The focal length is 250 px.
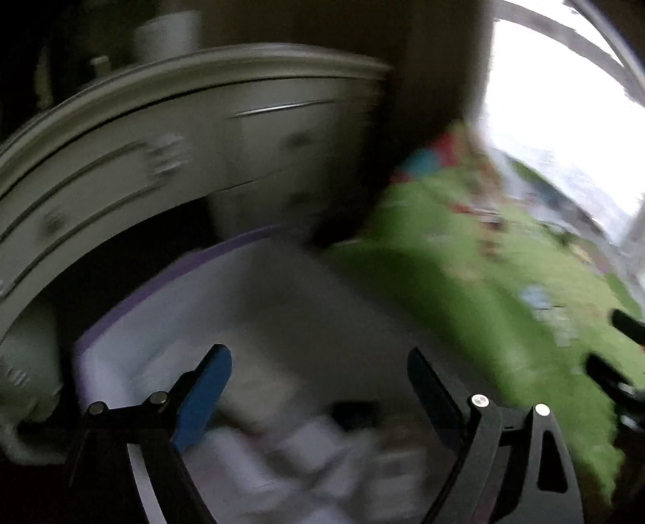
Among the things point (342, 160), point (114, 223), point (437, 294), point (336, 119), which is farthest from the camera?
point (342, 160)

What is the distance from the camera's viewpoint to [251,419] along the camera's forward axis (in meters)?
0.213

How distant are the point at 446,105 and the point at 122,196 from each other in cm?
56.3

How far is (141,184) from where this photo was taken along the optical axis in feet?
0.814

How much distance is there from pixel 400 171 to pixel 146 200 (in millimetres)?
330

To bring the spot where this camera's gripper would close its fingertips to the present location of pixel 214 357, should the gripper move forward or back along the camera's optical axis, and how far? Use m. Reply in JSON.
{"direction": "back", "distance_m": 0.039}

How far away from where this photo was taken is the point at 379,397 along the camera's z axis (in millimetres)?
233

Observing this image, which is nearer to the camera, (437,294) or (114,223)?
(437,294)

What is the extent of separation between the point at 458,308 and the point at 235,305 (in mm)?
238

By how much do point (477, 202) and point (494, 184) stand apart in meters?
0.117

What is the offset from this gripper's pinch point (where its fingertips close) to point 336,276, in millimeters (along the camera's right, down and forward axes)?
(17, -36, 88)

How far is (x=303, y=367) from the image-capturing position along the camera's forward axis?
26.0 cm

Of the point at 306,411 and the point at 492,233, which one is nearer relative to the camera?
the point at 306,411

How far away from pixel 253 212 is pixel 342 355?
10.44 inches

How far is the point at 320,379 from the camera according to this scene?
24.9 cm

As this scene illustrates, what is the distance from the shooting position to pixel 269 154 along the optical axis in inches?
13.36

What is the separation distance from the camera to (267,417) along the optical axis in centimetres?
21.7

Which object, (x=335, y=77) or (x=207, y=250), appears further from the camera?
(x=335, y=77)

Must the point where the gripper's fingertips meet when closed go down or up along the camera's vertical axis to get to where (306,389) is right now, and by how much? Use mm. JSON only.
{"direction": "down", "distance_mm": 81}

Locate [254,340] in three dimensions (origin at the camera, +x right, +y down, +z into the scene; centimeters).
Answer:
(-7.3, 7.3, 28.0)

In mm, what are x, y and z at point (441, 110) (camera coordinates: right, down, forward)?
(241, -326, 358)

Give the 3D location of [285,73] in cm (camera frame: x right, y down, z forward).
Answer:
(-4.4, -27.5, 24.9)

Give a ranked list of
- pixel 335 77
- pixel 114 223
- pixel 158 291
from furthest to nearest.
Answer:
pixel 335 77 > pixel 114 223 > pixel 158 291

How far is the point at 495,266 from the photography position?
0.236 meters

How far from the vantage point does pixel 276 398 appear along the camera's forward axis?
232 mm

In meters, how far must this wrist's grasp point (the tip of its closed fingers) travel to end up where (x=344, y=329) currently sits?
0.124

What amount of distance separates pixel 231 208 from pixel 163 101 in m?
0.201
